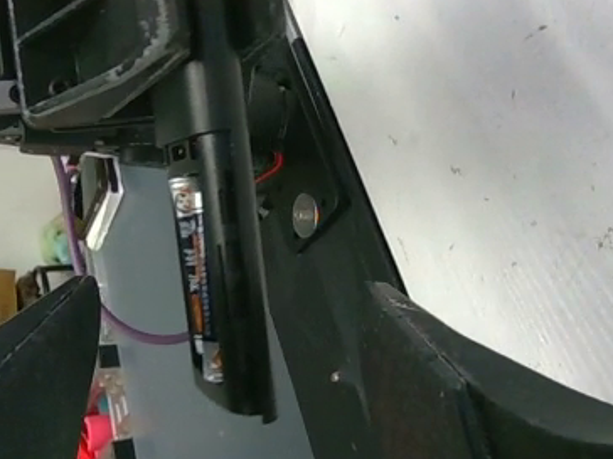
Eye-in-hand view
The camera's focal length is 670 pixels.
From the lens, the surface at (175,426) is about 0.667m away.
The estimated depth of the surface at (122,355) from the camera is 0.822m.
A straight line from the surface at (175,426) to the surface at (282,258) would be 0.277m long.
The distance from the camera to the surface at (389,180) is 0.391m.
The surface at (410,137) appears at a camera distance of 0.376m.
The segment joining the surface at (389,180) and the surface at (122,355) has a length of 0.547m.
The distance from the camera to the surface at (374,199) comes out to 0.401m.
